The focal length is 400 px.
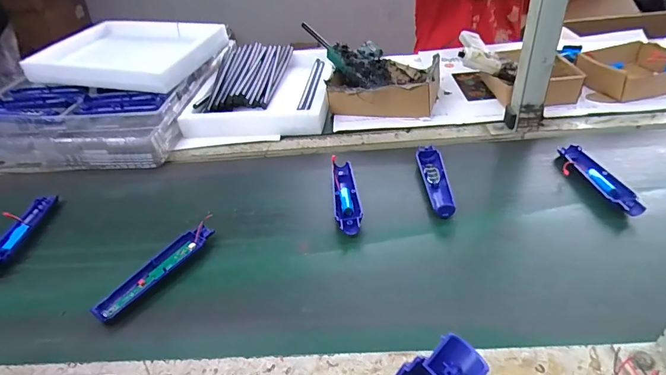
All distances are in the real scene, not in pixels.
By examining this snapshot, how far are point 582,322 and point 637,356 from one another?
0.385ft

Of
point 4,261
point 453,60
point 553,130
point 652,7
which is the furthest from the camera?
point 652,7

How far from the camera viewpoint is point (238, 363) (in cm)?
41.7

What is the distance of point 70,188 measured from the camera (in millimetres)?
707

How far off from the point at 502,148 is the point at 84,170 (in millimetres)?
760

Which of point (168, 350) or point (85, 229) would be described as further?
point (85, 229)

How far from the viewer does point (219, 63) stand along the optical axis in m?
1.033

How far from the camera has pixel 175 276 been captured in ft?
1.725

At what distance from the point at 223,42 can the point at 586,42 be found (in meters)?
0.901

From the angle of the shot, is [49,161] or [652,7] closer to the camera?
[49,161]

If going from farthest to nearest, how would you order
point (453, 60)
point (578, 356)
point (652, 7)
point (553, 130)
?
1. point (652, 7)
2. point (453, 60)
3. point (553, 130)
4. point (578, 356)

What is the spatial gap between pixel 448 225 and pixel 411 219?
53mm

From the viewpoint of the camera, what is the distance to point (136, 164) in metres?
0.739

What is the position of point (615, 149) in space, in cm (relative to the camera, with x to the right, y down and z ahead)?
(47.2, -6.3, 66.9)

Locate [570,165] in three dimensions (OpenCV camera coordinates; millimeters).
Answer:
(368, -34, 620)

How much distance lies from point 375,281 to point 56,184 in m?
0.590

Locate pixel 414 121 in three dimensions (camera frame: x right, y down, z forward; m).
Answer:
(0.157, -0.128, 0.775)

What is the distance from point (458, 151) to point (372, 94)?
0.638 feet

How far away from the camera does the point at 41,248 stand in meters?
0.597

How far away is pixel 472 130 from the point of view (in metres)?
0.742

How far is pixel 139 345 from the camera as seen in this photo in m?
0.476

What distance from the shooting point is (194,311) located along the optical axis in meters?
0.501

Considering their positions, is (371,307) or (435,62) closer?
(371,307)
